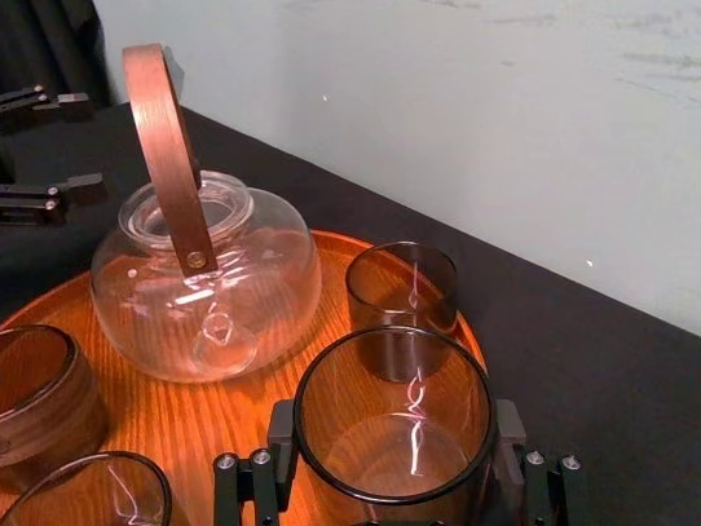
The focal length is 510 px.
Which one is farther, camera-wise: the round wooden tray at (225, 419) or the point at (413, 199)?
Of the round wooden tray at (225, 419) and the point at (413, 199), the one farther from the camera is the point at (413, 199).
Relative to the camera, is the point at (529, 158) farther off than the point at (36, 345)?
Yes
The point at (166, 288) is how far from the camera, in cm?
The distance from the camera to the point at (166, 288) is 28.6 centimetres.
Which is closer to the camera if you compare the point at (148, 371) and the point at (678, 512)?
Depth-wise, of the point at (148, 371) and the point at (678, 512), the nearer is the point at (678, 512).
